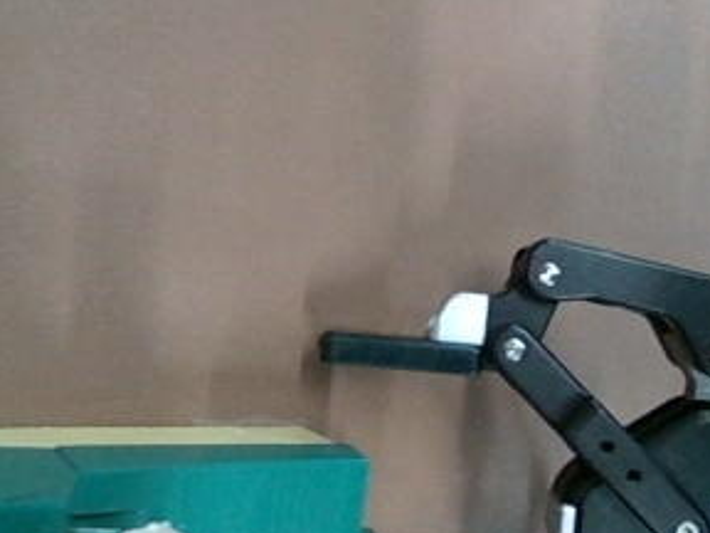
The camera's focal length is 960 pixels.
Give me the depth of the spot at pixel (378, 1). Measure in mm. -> 243 mm
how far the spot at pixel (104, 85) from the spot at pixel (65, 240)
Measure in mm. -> 34 mm
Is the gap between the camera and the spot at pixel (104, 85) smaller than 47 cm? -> yes
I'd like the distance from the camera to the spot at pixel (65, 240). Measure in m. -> 0.206 m
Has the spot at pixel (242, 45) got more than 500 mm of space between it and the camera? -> no
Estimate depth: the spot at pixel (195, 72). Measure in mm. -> 218 mm
